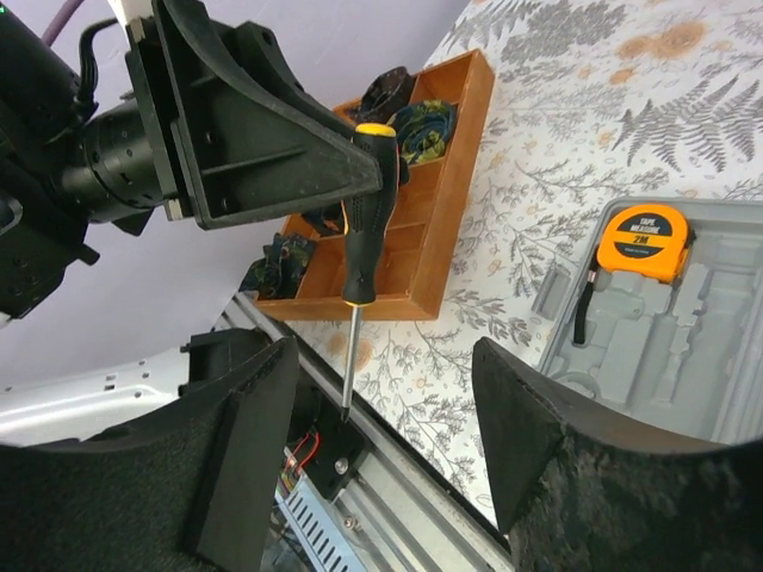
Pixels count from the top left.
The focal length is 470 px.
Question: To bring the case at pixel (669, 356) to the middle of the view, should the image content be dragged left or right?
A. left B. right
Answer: A.

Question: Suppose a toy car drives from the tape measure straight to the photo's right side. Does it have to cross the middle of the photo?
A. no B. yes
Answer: A.

